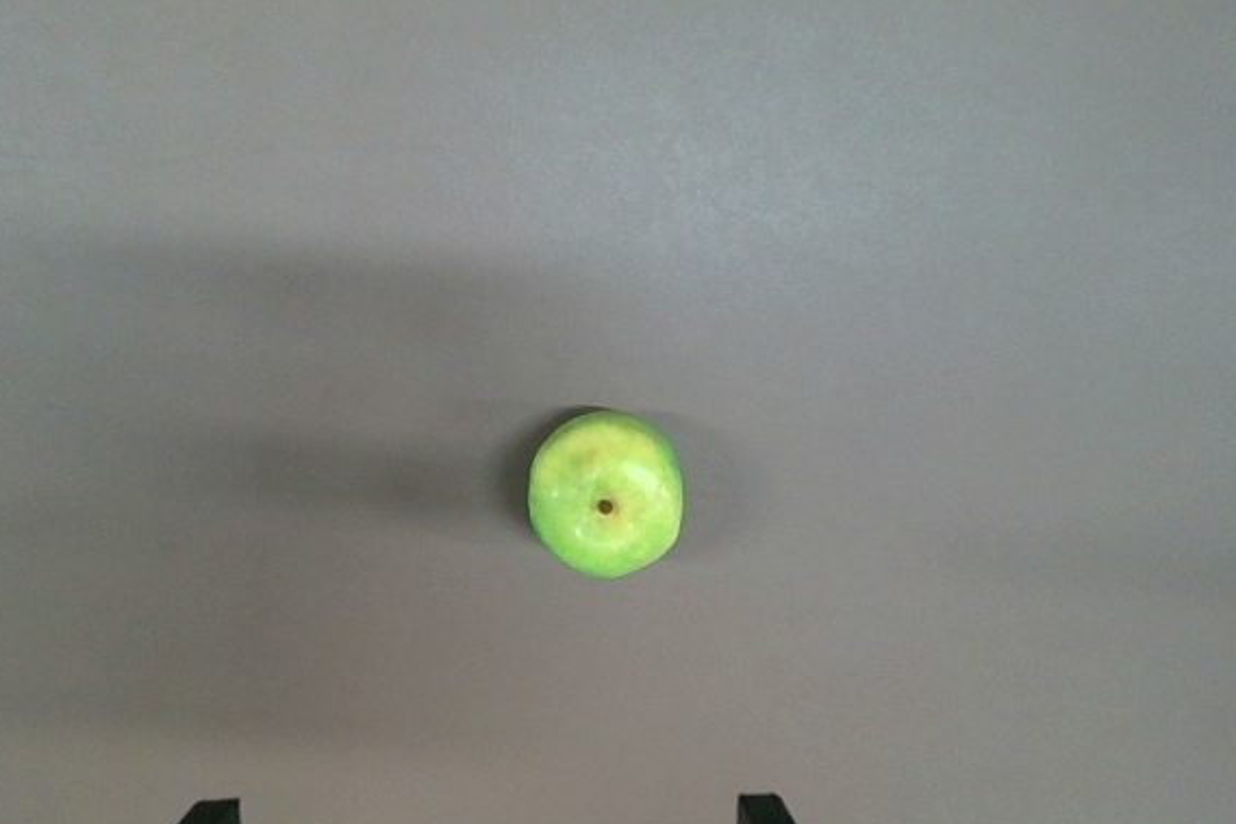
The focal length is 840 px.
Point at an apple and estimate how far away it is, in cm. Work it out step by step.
Location: (607, 501)
Edges: (606, 409), (606, 577)
Apparent span = 577 - 409 = 168 px
Physical span ≈ 8.1 cm
Distance = focal length · physical span / apparent span = 840 · 8.1 / 168 = 40.5 cm
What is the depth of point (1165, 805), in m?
0.524
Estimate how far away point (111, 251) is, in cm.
42.5
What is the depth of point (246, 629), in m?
0.492
